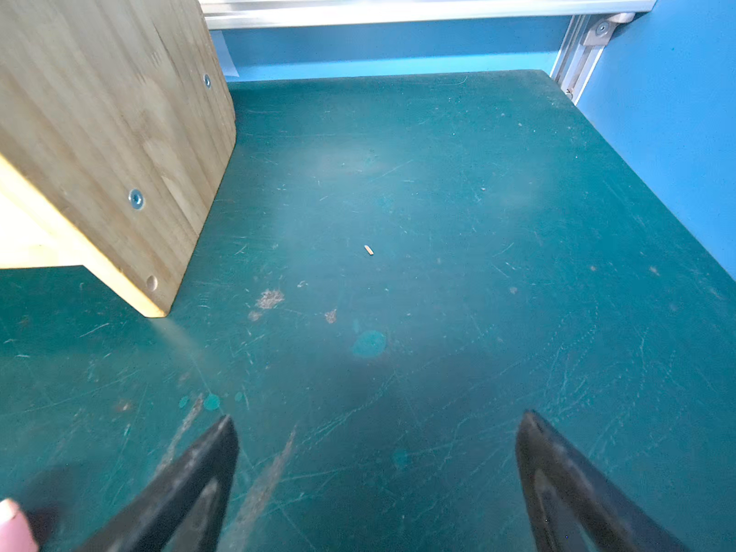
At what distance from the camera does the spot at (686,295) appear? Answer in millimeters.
The spot at (686,295) sits about 195 millimeters away.
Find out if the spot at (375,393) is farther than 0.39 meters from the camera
no
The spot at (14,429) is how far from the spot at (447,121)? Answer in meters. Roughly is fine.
Around 0.36 meters.
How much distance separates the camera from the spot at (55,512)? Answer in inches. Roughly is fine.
That's 6 inches.
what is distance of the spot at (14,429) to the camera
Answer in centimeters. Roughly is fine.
16 centimeters.
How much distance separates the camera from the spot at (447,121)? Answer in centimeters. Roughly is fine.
About 30 centimeters.
